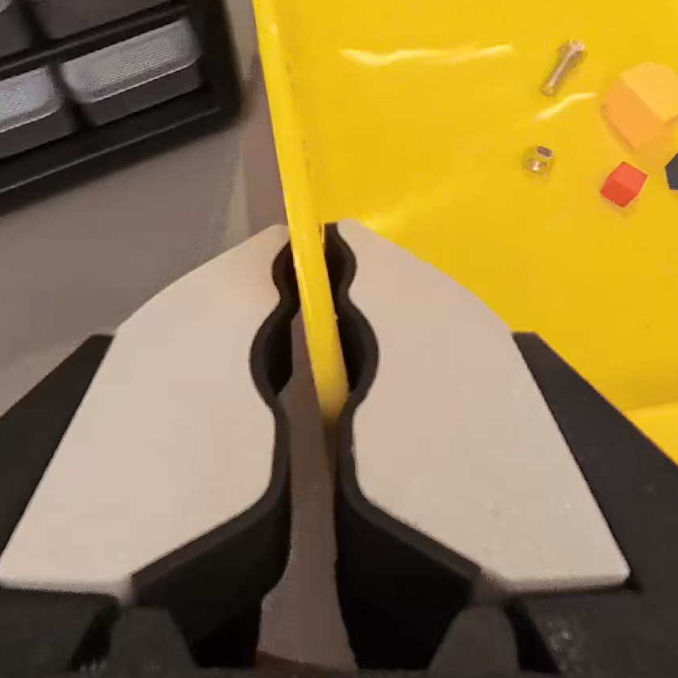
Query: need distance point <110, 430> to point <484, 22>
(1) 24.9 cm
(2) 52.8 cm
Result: (1)
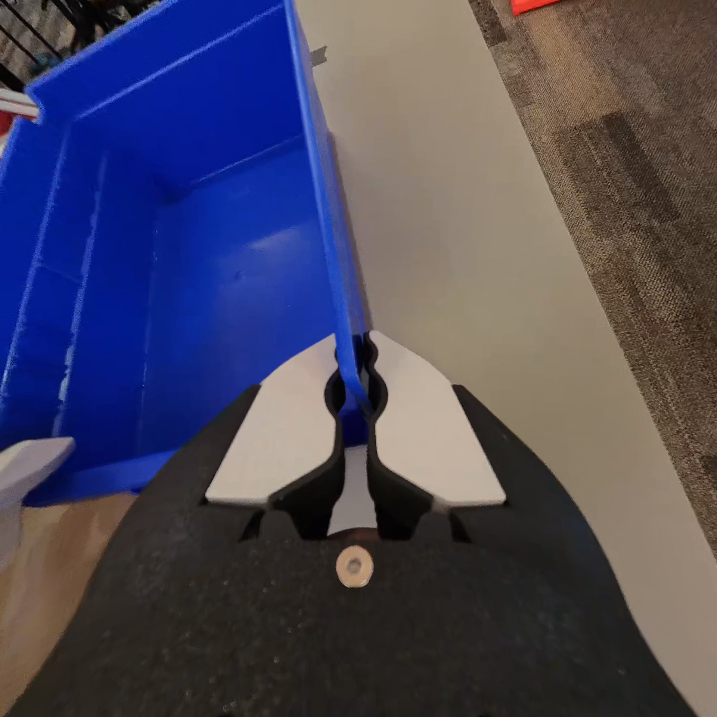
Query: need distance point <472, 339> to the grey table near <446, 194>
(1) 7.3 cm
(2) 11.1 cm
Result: (2)
